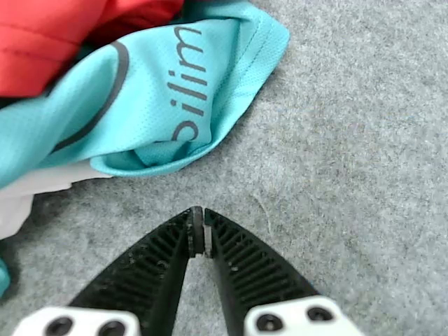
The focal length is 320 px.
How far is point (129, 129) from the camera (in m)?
0.12
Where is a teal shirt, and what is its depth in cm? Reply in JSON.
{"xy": [162, 105], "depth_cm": 11.9}
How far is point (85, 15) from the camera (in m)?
0.10
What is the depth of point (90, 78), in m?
0.11
